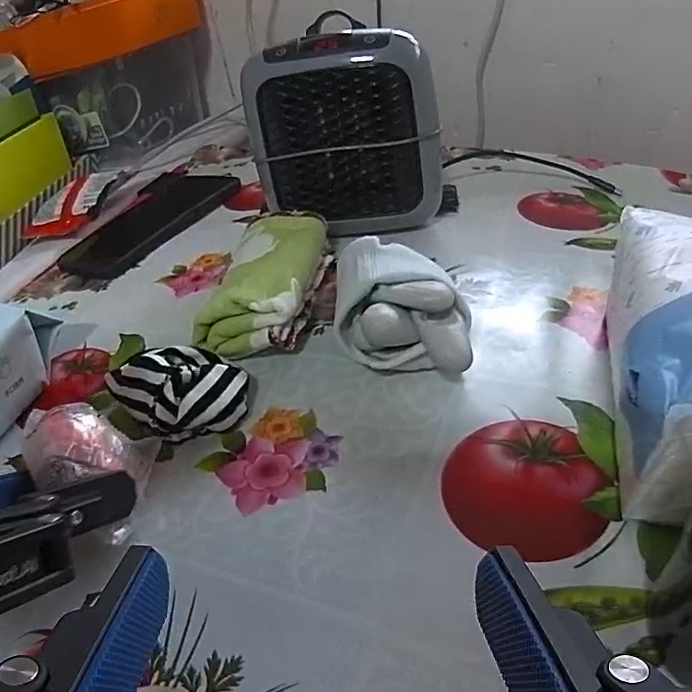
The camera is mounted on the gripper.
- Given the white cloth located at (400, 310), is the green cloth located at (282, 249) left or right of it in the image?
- left
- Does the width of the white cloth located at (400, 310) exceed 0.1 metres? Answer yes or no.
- no
